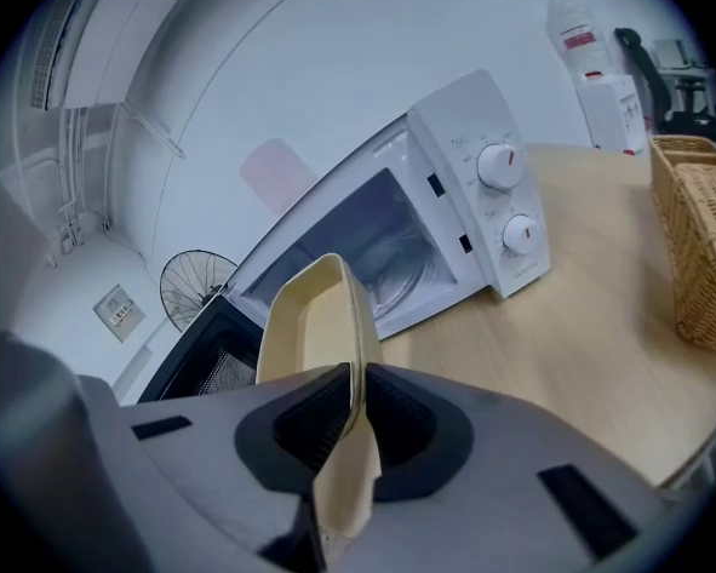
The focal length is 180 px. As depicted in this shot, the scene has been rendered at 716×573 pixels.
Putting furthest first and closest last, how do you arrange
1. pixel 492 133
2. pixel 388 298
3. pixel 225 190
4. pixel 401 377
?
pixel 225 190 → pixel 388 298 → pixel 492 133 → pixel 401 377

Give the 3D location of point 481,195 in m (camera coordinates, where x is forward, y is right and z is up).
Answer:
(0.146, 0.120, 0.087)

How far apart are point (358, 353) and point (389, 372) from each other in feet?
0.088

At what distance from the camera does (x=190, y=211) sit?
1065 mm

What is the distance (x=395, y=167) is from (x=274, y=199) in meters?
0.178

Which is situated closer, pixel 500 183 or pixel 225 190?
pixel 500 183

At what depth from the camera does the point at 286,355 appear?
0.616ft

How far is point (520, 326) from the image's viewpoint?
0.618ft

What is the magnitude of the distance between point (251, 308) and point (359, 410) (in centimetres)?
25.9

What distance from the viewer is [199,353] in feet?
0.659

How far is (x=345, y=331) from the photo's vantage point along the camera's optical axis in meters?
0.173

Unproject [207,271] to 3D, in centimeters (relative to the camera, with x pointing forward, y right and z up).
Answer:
(95.9, -94.6, 8.5)

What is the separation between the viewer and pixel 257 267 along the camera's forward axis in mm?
239

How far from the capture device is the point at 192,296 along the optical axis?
100.3 cm

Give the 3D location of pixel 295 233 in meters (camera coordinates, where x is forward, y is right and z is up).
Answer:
(0.209, -0.076, 0.064)

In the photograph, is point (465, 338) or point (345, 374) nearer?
point (345, 374)

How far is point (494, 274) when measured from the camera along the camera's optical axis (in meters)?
0.200

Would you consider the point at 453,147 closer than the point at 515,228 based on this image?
Yes

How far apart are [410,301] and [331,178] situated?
21.0 centimetres

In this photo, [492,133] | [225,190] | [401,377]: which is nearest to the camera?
[401,377]

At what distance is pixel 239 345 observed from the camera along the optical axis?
25.8 centimetres

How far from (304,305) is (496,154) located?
25.6 cm

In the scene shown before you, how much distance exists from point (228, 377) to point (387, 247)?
43.8 centimetres
